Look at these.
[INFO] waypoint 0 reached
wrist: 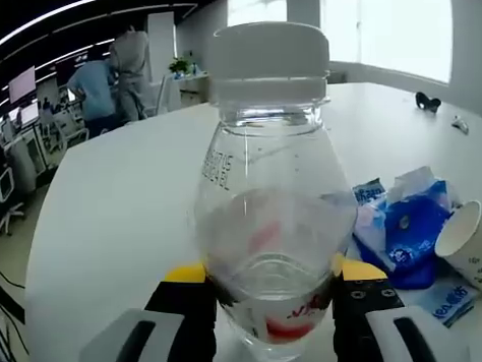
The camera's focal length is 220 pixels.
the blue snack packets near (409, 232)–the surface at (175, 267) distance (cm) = 25.5
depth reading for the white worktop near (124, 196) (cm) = 33.9
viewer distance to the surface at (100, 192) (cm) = 35.7
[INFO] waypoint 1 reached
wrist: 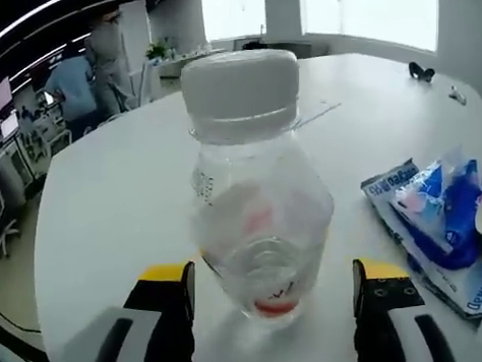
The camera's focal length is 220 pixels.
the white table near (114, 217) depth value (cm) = 27.5
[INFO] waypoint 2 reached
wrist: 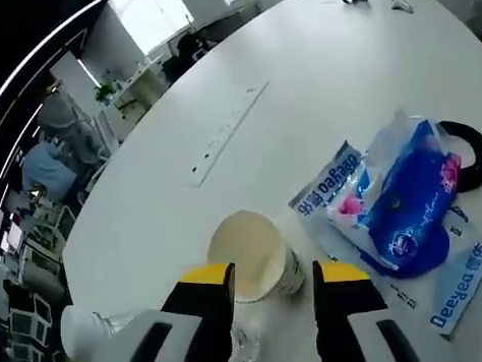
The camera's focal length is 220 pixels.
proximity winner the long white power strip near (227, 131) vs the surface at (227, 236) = surface at (227, 236)
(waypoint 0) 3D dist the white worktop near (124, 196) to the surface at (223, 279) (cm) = 32.8
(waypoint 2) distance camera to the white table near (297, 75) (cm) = 41.9
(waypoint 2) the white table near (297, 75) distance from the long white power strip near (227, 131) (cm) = 20.1
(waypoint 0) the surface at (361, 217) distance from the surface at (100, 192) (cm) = 43.4
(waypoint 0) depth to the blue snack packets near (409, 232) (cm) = 17.2
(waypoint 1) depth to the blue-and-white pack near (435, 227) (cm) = 13.6
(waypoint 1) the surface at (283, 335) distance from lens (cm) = 13.7
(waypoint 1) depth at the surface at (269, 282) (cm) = 7.1
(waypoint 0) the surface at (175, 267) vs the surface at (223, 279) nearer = surface at (223, 279)
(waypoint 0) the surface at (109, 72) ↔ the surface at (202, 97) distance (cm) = 249.2
